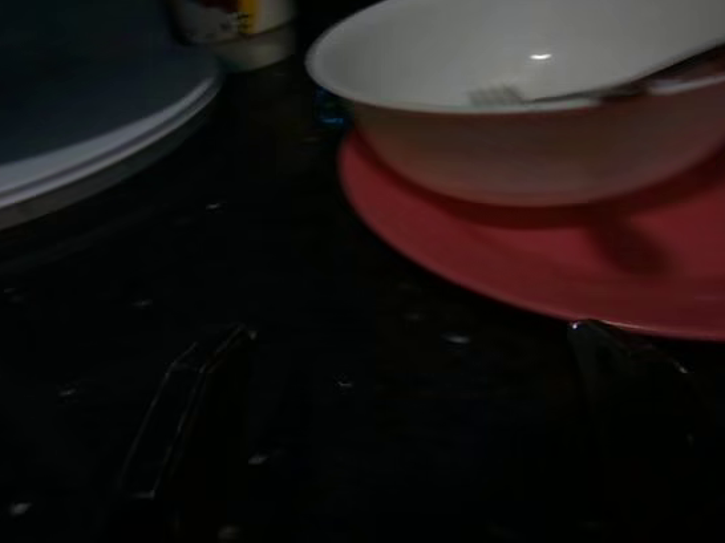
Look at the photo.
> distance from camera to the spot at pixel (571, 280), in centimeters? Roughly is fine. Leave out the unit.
15
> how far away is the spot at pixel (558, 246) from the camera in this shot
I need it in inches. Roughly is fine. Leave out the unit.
7
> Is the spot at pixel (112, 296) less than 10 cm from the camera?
no
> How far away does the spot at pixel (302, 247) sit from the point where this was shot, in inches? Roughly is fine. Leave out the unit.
8
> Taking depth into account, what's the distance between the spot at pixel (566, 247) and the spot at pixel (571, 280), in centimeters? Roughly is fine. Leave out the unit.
2
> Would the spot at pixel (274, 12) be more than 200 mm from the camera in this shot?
yes
